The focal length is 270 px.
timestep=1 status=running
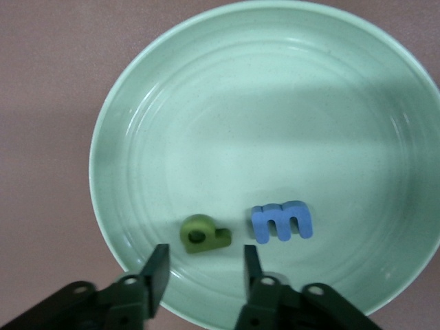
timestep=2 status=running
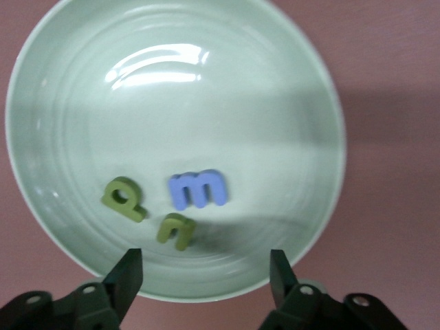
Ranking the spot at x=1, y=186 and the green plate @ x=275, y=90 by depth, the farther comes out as the spot at x=1, y=186.
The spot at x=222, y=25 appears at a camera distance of 14.6 centimetres.
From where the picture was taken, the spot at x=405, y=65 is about 15.2 centimetres away.
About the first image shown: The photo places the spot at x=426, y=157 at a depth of 13.8 centimetres.
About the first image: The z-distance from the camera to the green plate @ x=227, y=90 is 15.4 centimetres.
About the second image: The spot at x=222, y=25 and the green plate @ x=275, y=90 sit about 4.6 centimetres from each other.
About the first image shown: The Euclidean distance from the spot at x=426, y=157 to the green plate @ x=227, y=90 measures 11.2 centimetres.
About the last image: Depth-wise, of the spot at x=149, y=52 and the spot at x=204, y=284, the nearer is the spot at x=149, y=52.
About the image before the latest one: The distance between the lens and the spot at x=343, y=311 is 9.6 centimetres.
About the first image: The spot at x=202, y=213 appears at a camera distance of 17.9 centimetres.
